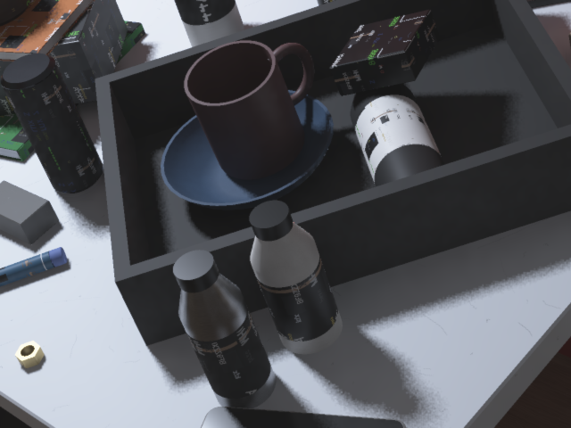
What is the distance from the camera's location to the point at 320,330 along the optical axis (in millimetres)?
993

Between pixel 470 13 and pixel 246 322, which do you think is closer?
pixel 246 322

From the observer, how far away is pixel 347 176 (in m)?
1.150

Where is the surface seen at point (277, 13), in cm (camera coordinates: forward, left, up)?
(139.1, 0.9, 21.5)

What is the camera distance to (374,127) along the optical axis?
1099mm

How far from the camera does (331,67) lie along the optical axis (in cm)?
112.8

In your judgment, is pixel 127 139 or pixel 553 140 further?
pixel 127 139

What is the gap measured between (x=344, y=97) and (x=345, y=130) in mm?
52

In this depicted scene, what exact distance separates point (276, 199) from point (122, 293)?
0.176 m

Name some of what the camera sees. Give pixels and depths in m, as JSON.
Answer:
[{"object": "bottle", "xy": [293, 280], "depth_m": 0.955}, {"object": "can", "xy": [52, 122], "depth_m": 1.187}]

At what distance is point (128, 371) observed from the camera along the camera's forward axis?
1044 millimetres

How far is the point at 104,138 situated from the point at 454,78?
1.084 ft

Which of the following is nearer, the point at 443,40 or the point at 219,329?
the point at 219,329

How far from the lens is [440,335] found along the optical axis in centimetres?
98.4

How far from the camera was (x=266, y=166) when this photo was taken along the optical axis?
3.787 feet

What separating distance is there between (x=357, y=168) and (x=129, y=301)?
251 mm

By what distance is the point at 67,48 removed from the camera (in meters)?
1.288

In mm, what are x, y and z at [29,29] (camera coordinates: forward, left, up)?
(1297, 256, 184)
